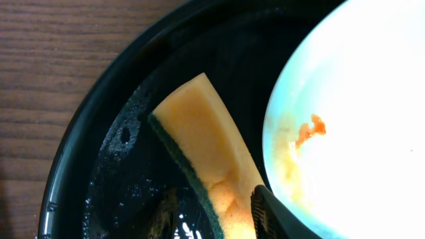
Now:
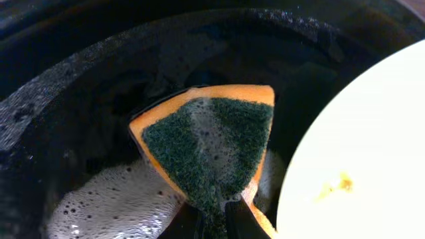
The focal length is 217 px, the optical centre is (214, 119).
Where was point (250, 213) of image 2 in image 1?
on the gripper
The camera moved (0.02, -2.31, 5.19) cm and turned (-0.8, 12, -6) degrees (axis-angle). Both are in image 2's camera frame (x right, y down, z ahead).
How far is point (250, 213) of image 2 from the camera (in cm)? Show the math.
In image 1: it moves with the camera, so can't triangulate
Depth by eye: about 6.8 cm
